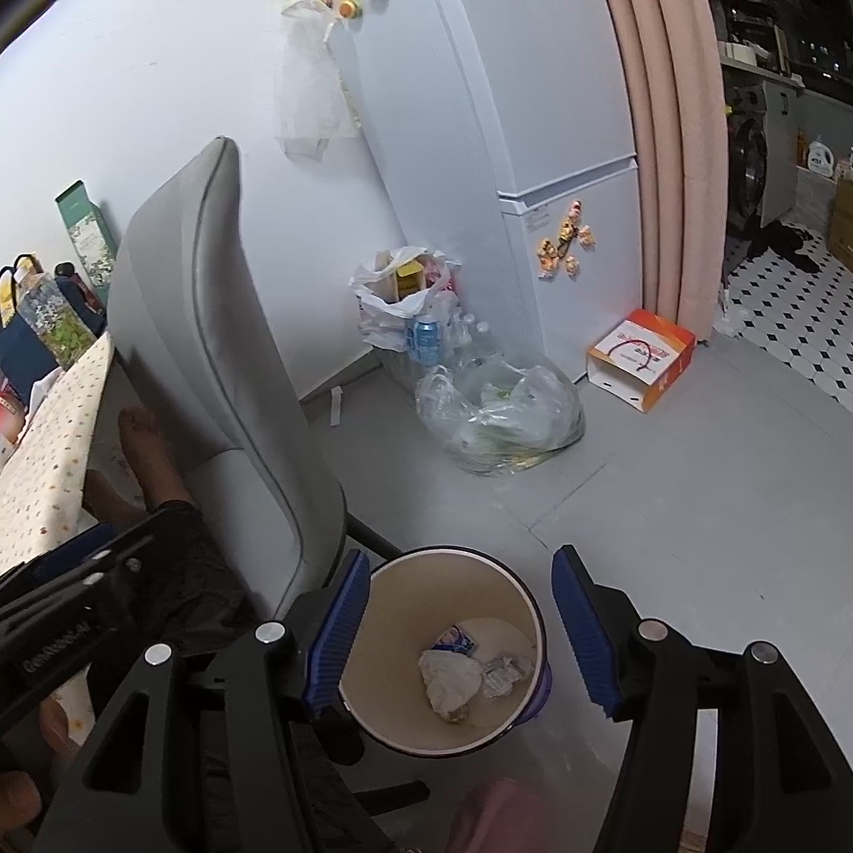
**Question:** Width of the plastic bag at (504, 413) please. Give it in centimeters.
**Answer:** 35.1 cm

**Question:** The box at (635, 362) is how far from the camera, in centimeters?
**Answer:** 96.4 cm

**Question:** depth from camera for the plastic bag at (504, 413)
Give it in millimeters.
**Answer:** 865 mm

